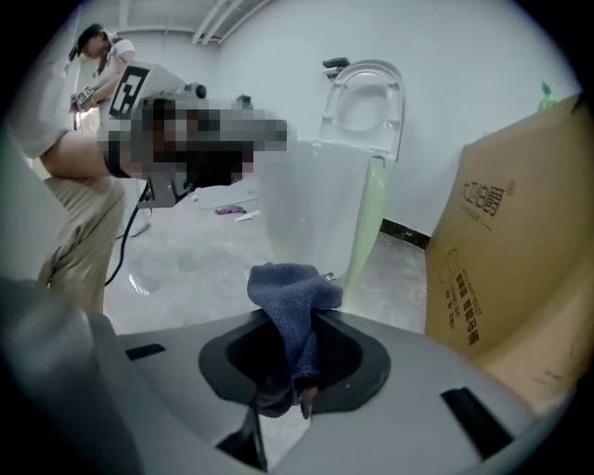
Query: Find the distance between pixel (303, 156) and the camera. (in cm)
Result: Roughly 21.7 centimeters
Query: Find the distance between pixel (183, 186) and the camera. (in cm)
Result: Roughly 11.3 centimeters
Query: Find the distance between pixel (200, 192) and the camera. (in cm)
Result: Roughly 97.3 centimeters
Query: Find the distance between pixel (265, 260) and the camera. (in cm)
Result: Roughly 57.2 centimeters
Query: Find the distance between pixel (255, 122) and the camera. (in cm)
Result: Roughly 9.2 centimeters
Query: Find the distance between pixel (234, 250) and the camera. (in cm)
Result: Roughly 61.2 centimeters
